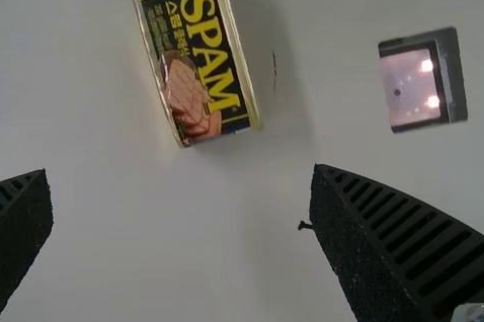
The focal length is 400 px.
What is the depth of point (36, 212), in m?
0.114
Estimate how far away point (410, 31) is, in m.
0.264
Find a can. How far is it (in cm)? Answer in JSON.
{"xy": [196, 56], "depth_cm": 21.6}
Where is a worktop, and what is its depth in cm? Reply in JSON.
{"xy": [135, 275], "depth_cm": 28.4}
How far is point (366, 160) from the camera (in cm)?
27.2
